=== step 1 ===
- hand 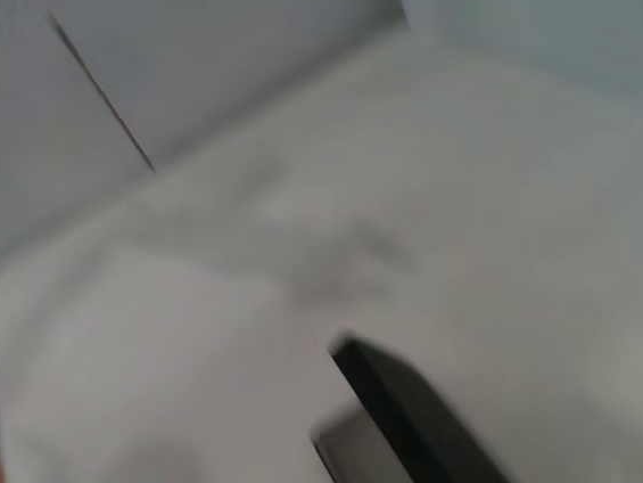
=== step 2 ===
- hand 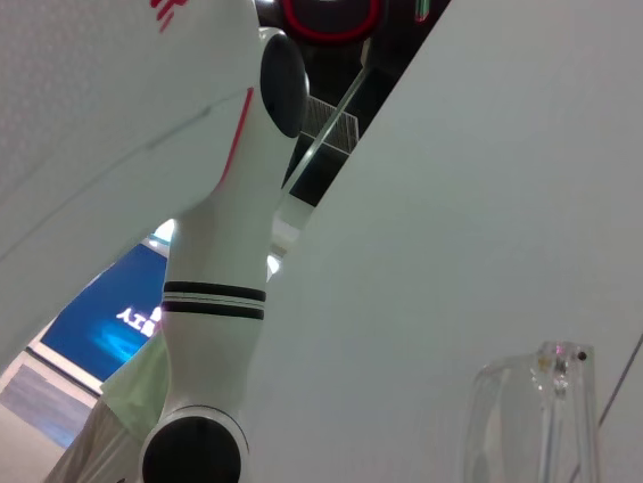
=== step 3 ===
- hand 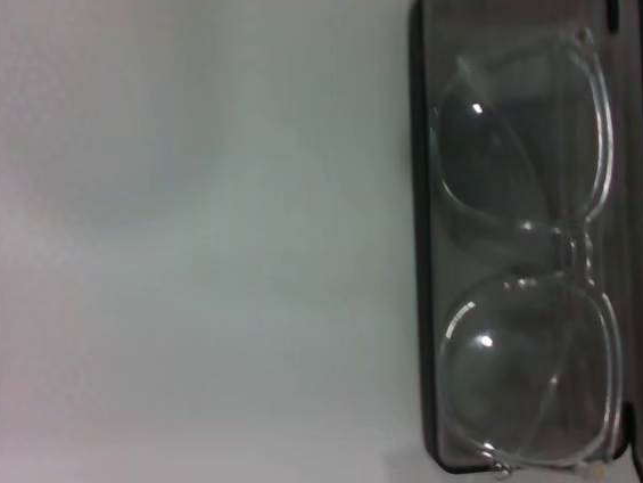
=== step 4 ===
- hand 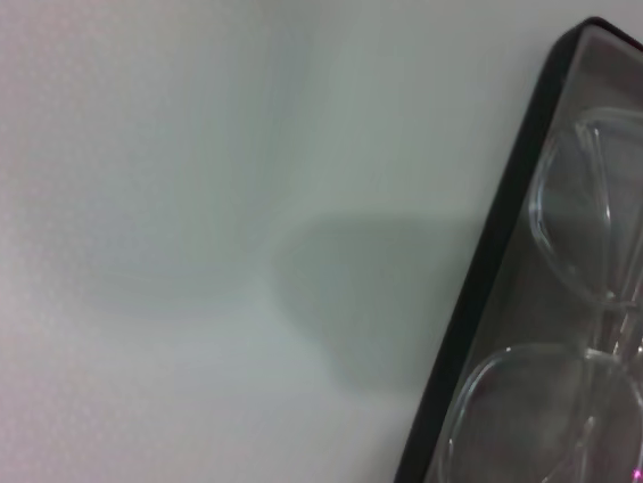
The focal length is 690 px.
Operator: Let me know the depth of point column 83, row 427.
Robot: About 17.2 centimetres.
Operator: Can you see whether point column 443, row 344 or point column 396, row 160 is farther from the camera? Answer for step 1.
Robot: Point column 396, row 160.
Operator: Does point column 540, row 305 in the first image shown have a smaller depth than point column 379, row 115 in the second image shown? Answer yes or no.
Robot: Yes.
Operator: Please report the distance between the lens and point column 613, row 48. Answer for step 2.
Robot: About 71.9 centimetres.
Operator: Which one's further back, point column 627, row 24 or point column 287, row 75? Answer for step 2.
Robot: Point column 627, row 24.
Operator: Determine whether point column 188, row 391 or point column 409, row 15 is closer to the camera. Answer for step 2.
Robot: Point column 188, row 391.
